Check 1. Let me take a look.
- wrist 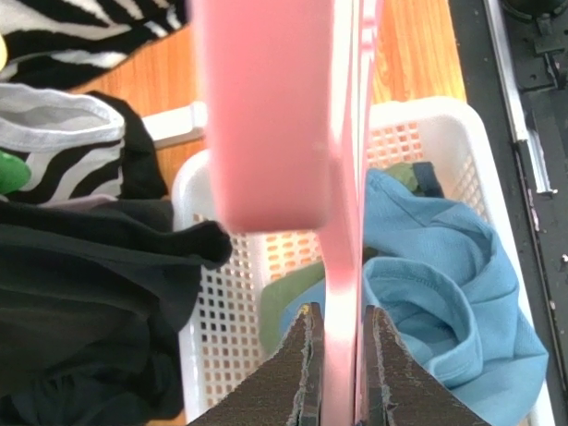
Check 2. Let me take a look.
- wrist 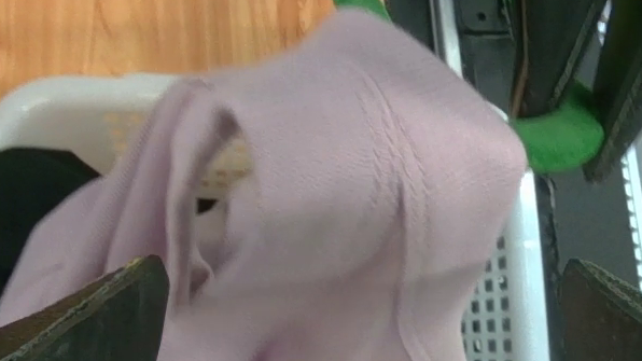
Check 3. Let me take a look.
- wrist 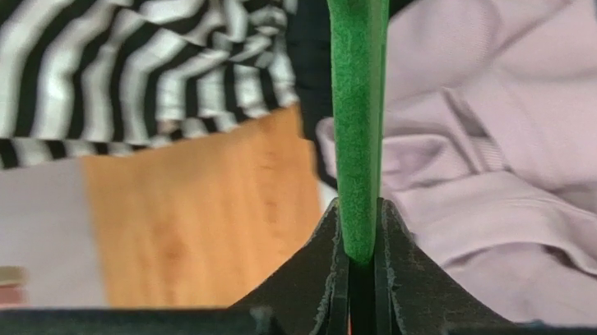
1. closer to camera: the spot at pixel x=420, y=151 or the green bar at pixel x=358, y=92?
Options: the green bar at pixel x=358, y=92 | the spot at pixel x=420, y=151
the green bar at pixel x=358, y=92
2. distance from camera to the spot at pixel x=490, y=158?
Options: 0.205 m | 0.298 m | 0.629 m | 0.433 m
0.298 m
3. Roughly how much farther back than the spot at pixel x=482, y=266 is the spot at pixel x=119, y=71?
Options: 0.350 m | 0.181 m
0.181 m
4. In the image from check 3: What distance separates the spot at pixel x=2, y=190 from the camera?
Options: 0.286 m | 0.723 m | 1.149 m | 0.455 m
0.723 m
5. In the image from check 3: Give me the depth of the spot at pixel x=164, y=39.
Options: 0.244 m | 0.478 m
0.478 m
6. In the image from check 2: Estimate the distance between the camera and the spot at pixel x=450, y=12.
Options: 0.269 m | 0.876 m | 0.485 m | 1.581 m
0.485 m
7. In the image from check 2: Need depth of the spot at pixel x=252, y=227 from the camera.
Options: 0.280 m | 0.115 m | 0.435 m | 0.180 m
0.115 m
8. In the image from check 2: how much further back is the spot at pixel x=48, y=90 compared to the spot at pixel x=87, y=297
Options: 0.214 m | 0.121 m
0.214 m
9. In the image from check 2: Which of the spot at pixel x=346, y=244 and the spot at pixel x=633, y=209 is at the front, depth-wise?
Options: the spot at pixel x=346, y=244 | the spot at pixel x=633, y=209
the spot at pixel x=346, y=244
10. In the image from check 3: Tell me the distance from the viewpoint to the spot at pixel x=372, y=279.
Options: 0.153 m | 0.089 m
0.089 m
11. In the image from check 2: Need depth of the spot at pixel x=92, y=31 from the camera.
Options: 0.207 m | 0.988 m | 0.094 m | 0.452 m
0.452 m
